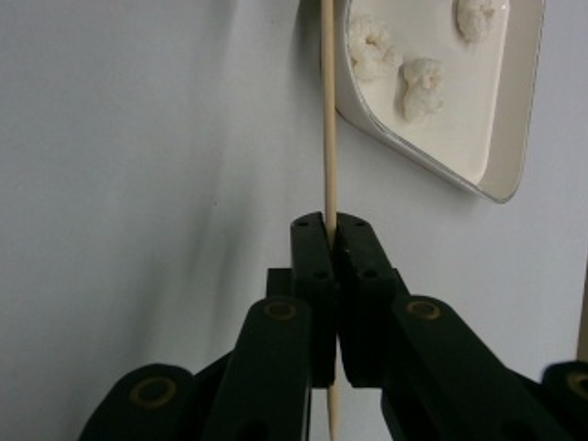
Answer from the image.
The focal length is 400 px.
The spot at column 561, row 296 sits 13 inches from the camera.
From the camera's viewpoint, the farther of the spot at column 81, row 274 and the spot at column 541, row 133 is the spot at column 541, row 133.
Of the spot at column 410, row 357 and the spot at column 375, row 127, the lower depth value goes to the spot at column 410, row 357.
A straight line from the spot at column 81, row 274 to the spot at column 375, row 127 would be 4 inches long.
Comparing the spot at column 322, row 280 with the spot at column 94, row 377, the nearer to the camera is the spot at column 322, row 280.
